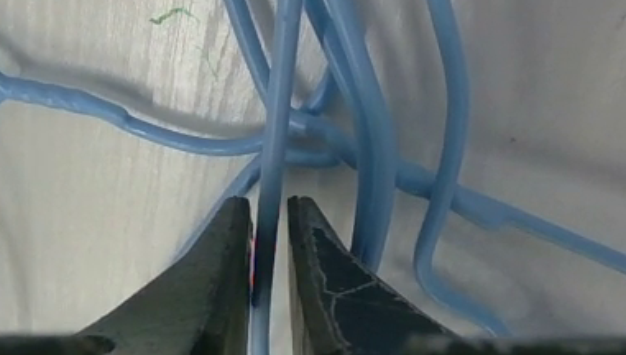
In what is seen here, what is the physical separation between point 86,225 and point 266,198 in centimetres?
5.4

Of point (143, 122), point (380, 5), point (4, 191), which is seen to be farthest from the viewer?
point (4, 191)

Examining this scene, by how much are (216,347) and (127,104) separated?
0.091m

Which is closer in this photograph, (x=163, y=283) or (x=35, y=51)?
(x=163, y=283)

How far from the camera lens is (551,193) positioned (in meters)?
0.141

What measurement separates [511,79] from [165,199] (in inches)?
3.19

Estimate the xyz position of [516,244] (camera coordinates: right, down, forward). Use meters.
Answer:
(0.041, 0.013, 0.148)

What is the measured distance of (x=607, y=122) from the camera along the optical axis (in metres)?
0.132

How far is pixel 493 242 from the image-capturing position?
0.149 meters

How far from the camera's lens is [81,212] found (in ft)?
0.566

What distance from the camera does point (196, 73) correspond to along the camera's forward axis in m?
0.148

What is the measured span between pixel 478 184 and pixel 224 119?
2.14 inches

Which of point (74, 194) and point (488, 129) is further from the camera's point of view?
point (74, 194)

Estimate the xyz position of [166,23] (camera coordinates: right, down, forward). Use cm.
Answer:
(-3.0, -3.2, 14.4)

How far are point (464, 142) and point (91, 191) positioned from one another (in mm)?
88

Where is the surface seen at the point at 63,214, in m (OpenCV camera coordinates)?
(-0.062, 0.009, 0.174)

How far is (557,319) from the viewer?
153 millimetres

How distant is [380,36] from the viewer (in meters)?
0.134

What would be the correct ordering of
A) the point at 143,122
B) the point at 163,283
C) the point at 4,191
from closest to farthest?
the point at 163,283, the point at 143,122, the point at 4,191

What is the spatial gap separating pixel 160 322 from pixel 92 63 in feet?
0.289

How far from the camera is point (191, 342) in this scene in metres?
0.075

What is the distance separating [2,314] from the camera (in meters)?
0.197
